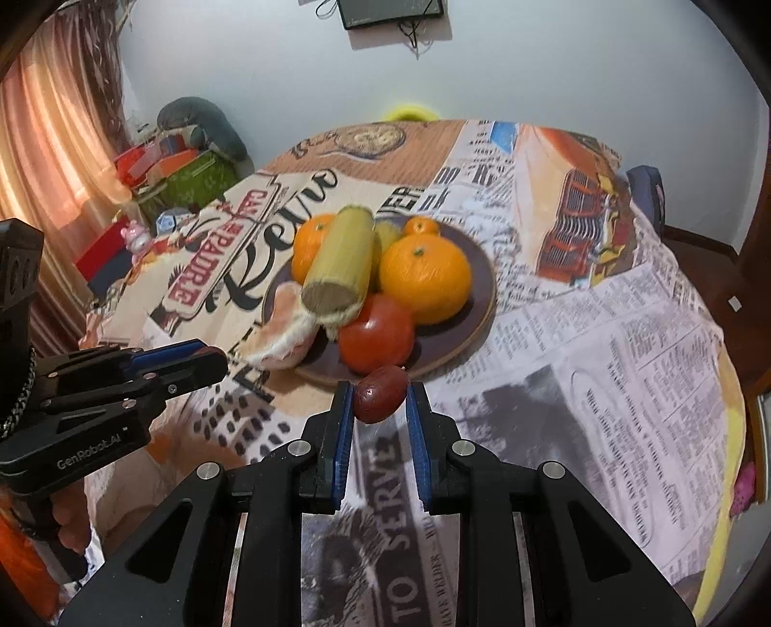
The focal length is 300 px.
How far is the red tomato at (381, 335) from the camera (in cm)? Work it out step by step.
Real size ≈ 5.0 cm
Edges: (352, 369), (406, 306)
Size in the image = √((406 - 352)² + (369 - 306)²) = 83 px
Depth = focal length · real size / size in the image = 300 · 5.0 / 83 = 18.1 cm
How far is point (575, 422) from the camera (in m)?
0.15
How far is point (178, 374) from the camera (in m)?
0.12
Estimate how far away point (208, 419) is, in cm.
19.5
